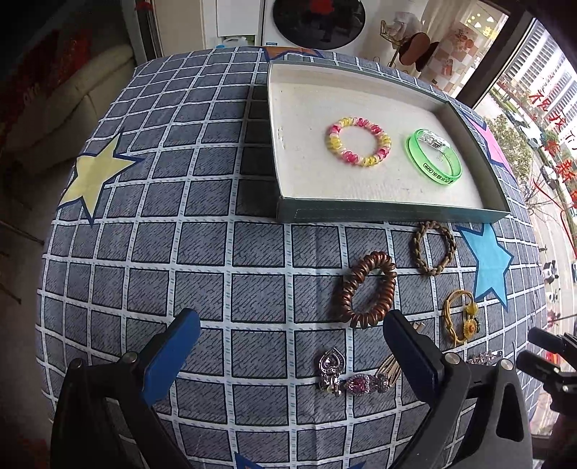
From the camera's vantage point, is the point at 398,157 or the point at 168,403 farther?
the point at 398,157

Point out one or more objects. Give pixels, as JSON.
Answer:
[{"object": "washing machine", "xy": [317, 18]}, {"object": "brown coil band", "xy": [367, 294]}, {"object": "yellow star", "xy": [94, 177]}, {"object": "pink-yellow coil bracelet", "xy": [359, 145]}, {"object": "green bangle", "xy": [435, 158]}, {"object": "braided band", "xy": [435, 252]}]

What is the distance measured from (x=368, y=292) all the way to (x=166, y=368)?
5.56 inches

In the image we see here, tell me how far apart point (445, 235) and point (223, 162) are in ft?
0.732

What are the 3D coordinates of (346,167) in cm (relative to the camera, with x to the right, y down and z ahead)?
(5.1, -7.2, 19.0)

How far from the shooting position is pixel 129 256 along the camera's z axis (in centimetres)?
14.5

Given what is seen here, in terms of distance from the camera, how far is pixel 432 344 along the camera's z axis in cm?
7.0

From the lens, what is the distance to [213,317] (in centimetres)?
14.1

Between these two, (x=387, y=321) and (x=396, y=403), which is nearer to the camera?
(x=387, y=321)

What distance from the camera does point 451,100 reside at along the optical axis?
0.308 meters

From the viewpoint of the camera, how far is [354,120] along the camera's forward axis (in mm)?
207

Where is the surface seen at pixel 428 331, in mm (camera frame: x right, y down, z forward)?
(118, 72, 153)

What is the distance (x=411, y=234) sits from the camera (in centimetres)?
18.0

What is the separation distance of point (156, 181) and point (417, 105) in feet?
1.216

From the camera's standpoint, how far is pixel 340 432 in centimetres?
12.0

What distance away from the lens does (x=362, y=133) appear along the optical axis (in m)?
0.210

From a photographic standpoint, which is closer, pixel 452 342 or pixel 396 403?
pixel 396 403

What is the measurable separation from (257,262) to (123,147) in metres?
0.205
